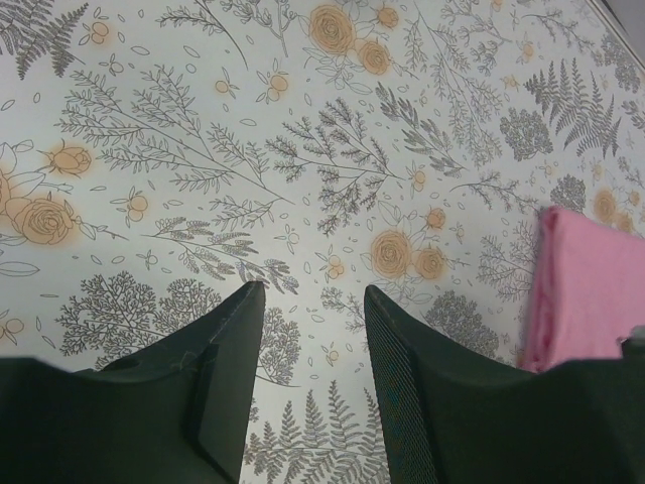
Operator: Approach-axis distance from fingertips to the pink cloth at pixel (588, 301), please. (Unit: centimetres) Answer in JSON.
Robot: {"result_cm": 13.1}
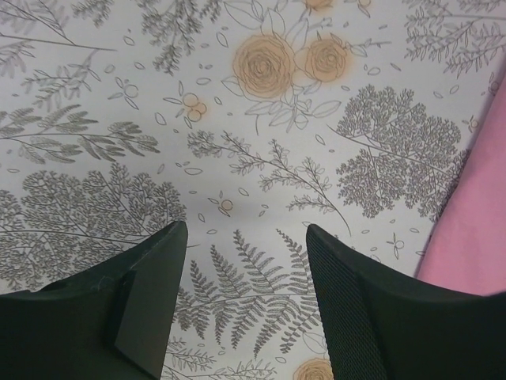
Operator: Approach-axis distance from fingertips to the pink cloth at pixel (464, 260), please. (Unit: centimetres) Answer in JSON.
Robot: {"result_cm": 2.6}
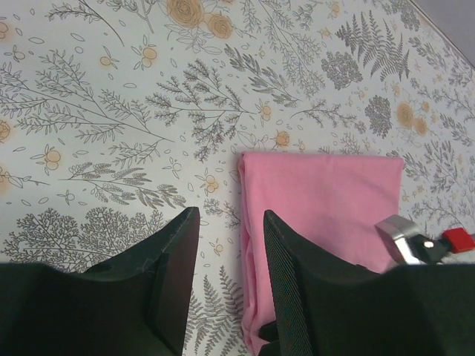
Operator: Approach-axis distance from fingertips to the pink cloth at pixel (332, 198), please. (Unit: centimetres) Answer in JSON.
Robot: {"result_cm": 12.7}
